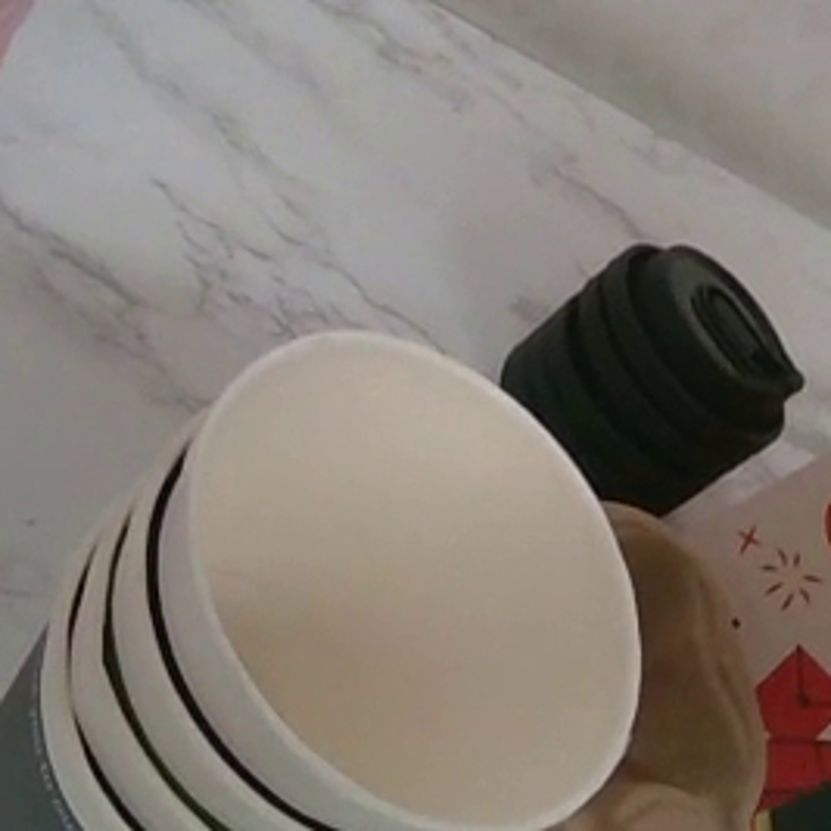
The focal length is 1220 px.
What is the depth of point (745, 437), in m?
0.43
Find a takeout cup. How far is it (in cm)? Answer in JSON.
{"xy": [399, 614], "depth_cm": 25.2}
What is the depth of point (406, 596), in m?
0.25
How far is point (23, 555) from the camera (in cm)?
32.9
